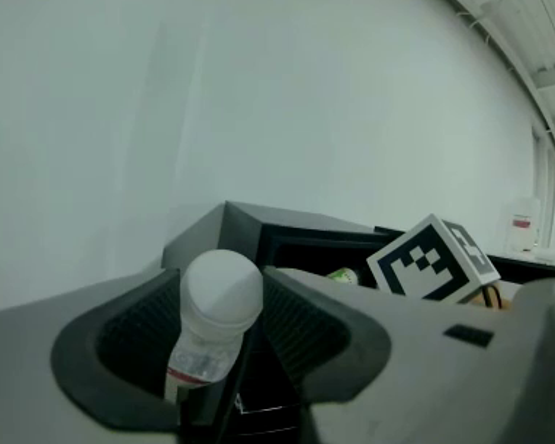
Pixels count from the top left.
Operator: From where the camera sits, does the spot at (406, 157) lie nearer than the held bottle at (215, 306)? (yes/no)
Robot: no
Operator: What's the camera depth reading for the spot at (102, 180)?
Robot: approximately 0.386 m
Operator: Which is farther from the spot the photo was taken from, the spot at (112, 23) or the spot at (105, 155)?
Robot: the spot at (105, 155)
Operator: Which is more close to camera, the spot at (371, 164) or the spot at (130, 29)?
Robot: the spot at (130, 29)
Operator: If I'm looking through this camera, how far away is the spot at (82, 212)?
Robot: approximately 0.323 m
